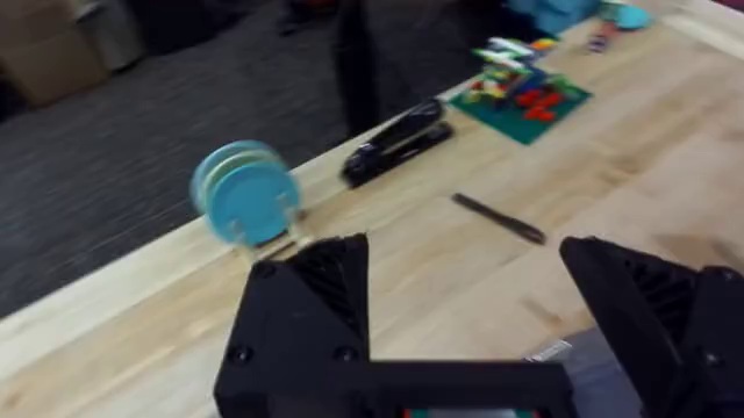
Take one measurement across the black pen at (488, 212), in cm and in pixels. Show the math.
True span ≈ 13.0 cm
Edges: (452, 194), (545, 241)
Apparent span = sqrt((545 - 452)^2 + (241 - 194)^2) = 104 px
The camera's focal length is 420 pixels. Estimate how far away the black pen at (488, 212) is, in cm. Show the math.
Distance = focal length * true span / apparent span = 420 * 13.0 / 104 = 52.5 cm
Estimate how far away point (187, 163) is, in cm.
210.0
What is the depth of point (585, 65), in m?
0.721
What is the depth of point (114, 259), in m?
1.775
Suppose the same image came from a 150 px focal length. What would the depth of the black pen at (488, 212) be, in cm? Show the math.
Distance = focal length * true span / apparent span = 150 * 13.0 / 104 = 18.8 cm
